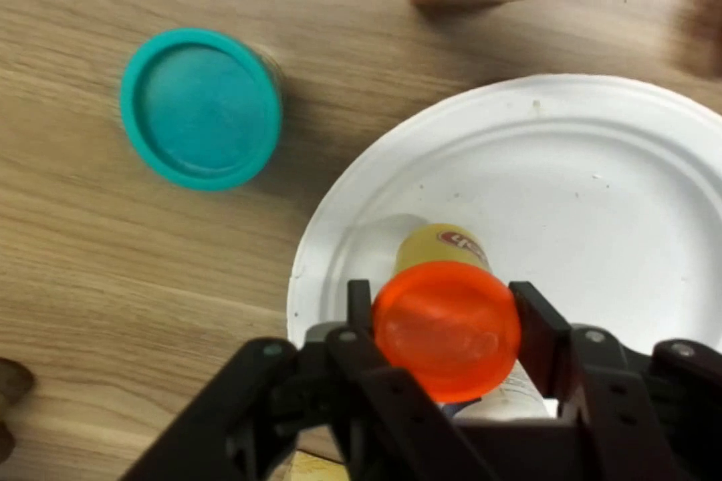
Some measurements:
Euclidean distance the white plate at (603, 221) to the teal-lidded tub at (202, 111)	173 millimetres
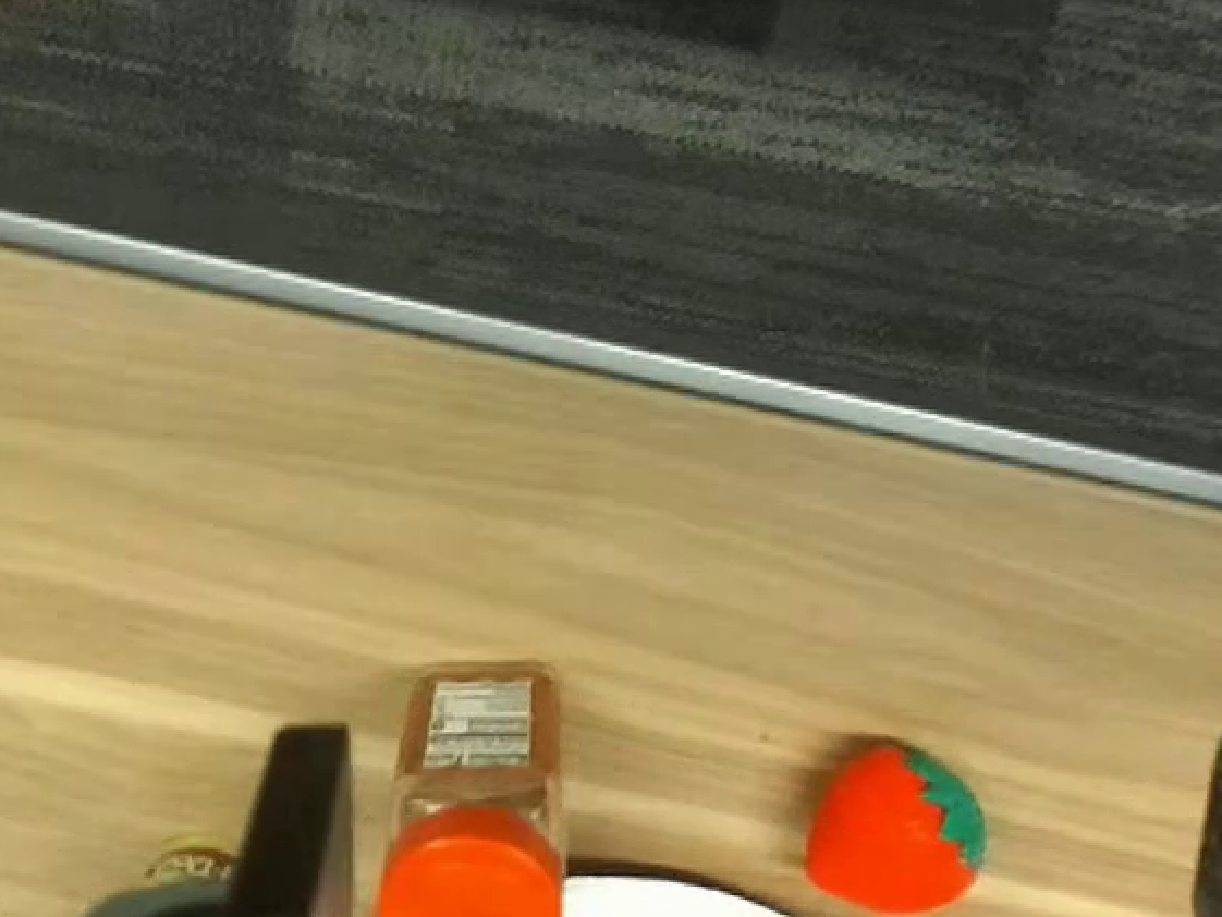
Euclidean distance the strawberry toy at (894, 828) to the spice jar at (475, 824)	130 millimetres
